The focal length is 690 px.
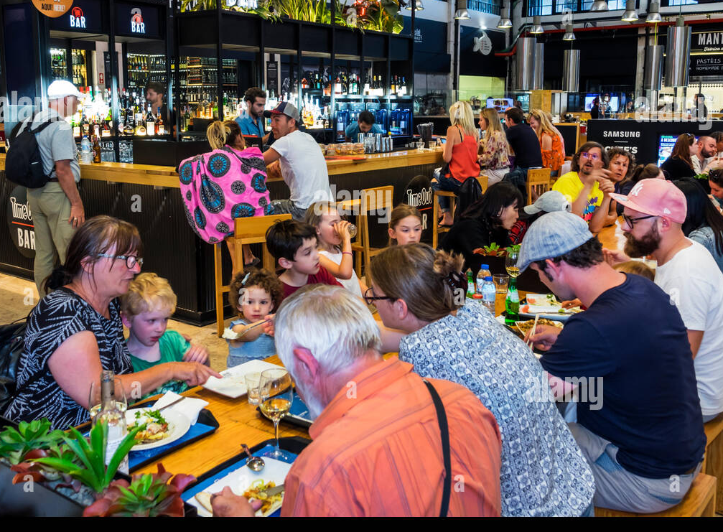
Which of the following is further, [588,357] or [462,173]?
[462,173]

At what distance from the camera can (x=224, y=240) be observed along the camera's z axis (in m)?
5.44

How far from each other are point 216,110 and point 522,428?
969 centimetres

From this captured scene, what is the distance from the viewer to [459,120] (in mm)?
7549

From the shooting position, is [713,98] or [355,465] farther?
[713,98]

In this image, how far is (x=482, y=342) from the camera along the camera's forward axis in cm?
186

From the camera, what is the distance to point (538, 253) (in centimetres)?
243

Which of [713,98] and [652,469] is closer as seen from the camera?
[652,469]

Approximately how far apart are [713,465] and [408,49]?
9.75 meters

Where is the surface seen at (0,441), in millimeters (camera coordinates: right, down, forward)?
(-927, 449, 1790)

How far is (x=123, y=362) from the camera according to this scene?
2.64 m

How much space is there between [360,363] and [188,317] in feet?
15.0

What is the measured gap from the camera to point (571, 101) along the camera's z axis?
1973cm

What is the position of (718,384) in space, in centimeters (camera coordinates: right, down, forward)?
(150, 50, 296)

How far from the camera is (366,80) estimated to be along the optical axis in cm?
1324

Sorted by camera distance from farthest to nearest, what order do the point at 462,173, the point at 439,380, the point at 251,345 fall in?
the point at 462,173, the point at 251,345, the point at 439,380

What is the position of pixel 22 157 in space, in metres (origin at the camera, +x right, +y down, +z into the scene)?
(-2.63, -0.84, 5.33)

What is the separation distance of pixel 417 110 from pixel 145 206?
14.9 m

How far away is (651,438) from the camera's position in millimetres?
2295

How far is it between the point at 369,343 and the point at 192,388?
1.18 m

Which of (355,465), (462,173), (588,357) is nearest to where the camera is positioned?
(355,465)

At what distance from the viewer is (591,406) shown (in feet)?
7.78

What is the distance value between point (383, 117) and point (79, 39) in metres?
5.08
